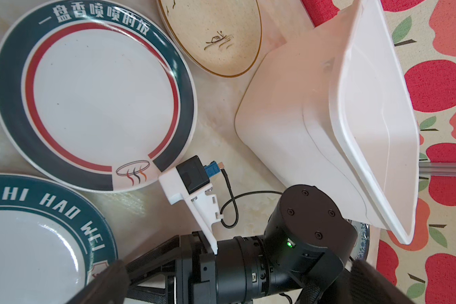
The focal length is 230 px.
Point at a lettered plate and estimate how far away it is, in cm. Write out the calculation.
Position in the image: (95, 95)
Opposite edges: (22, 154), (165, 34)
Size in the image = sqrt((165 - 22)^2 + (154 - 34)^2) = 187 px
True size ≈ 17.5 cm
Depth = focal length * true size / size in the image = 230 * 17.5 / 187 = 21.5 cm
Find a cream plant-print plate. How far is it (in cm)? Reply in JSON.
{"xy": [208, 9], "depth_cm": 33.0}
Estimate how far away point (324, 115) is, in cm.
23.5
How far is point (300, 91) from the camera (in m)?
0.269
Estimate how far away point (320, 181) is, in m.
0.333
